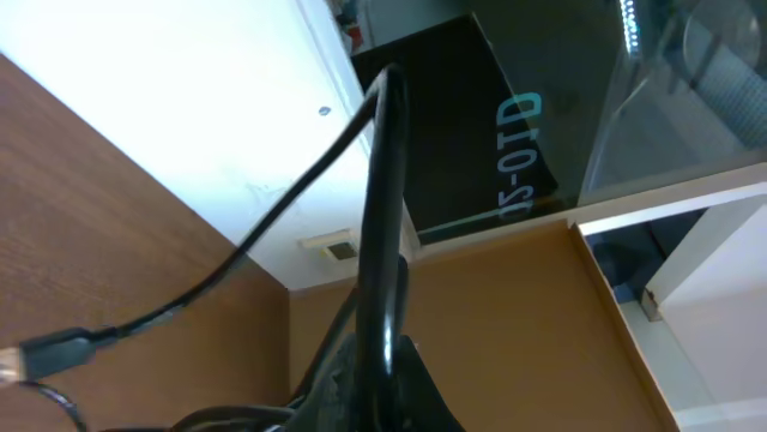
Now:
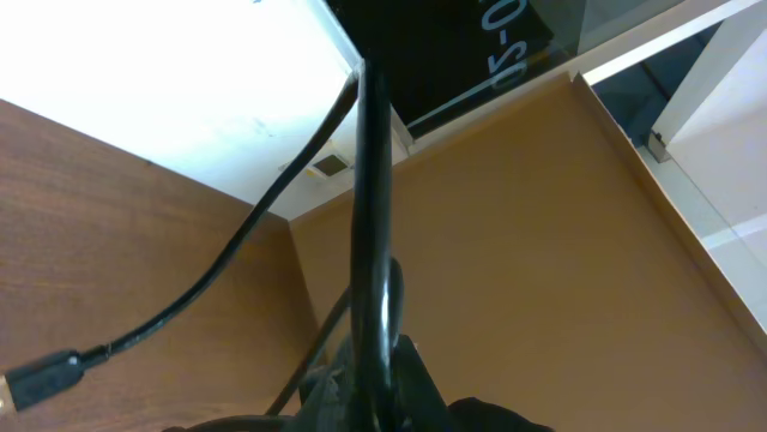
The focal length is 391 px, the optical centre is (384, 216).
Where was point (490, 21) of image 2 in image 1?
[505, 165]
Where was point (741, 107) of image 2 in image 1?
[729, 286]
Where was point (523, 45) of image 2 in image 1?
[530, 188]
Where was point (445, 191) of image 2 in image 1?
[439, 298]
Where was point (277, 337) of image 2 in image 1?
[249, 400]
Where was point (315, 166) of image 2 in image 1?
[329, 248]
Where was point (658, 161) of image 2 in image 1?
[649, 319]
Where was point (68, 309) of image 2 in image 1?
[92, 318]
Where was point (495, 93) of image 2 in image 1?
[500, 222]
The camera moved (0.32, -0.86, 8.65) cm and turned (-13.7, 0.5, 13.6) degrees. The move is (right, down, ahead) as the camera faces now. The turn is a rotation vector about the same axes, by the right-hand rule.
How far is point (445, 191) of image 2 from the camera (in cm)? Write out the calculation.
Match in image 1: (439, 298)
Lens distortion: small
Without the rotation = (439, 298) rotated by (13.7, -0.5, -13.6) degrees = (441, 190)
Disparity in x = 441 - 445 = -4 px, too small to triangulate
Depth by eye ≈ 93.6 cm
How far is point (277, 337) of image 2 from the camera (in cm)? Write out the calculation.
Match in image 1: (249, 400)
Lens distortion: small
Without the rotation = (249, 400) rotated by (13.7, -0.5, -13.6) degrees = (290, 321)
Disparity in y = 321 - 337 = -16 px
Pixels from centre = 321 - 216 = 105 px
Depth = (focal length × move down - pixels from centre × move ahead) / disparity = (391 × (-0.86) - 105 × 8.65) / (-16) = (-336.26 - 908.25) / (-16) = -1244.51 / (-16) = 77.8 cm
